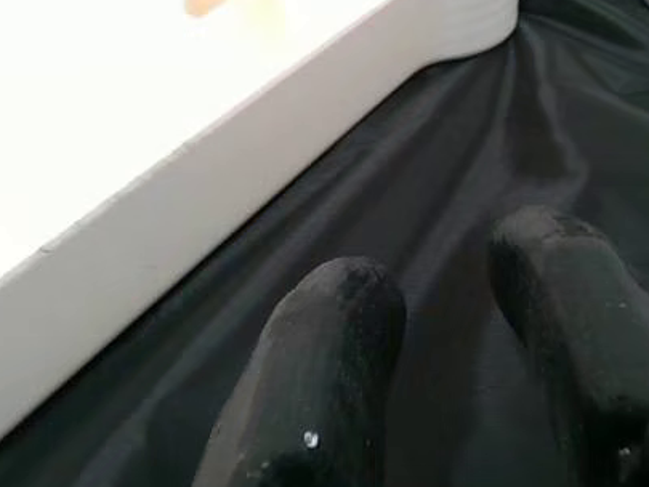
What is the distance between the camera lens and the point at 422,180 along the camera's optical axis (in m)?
0.180

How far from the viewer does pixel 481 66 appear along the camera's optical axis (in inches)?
8.53

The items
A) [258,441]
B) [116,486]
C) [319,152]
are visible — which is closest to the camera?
[258,441]

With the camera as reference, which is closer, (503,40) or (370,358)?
(370,358)

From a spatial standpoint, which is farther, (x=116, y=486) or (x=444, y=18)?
(x=444, y=18)

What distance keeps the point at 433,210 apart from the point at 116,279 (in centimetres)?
8.0

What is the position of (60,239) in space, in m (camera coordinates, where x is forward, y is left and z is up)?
(0.146, 0.057, 0.001)

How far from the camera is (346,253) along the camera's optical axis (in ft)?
0.540

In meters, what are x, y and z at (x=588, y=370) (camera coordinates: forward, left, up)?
(0.060, -0.025, -0.012)

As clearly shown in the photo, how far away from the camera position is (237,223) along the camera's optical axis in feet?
0.582

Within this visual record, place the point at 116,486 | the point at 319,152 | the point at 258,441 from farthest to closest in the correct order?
the point at 319,152 → the point at 116,486 → the point at 258,441

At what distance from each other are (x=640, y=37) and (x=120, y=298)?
186mm

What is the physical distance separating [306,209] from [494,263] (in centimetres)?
9.0

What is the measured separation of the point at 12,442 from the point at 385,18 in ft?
0.473

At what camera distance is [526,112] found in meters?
0.195

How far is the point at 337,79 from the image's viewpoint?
186mm

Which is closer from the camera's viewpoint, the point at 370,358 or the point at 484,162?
the point at 370,358

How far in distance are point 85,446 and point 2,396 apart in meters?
0.020

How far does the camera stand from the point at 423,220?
0.556 ft

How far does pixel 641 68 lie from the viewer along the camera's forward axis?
0.203m

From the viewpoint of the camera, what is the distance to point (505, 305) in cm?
9.4

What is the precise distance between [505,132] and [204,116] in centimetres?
8.9

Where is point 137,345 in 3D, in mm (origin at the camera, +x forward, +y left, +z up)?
(158, 43, -24)
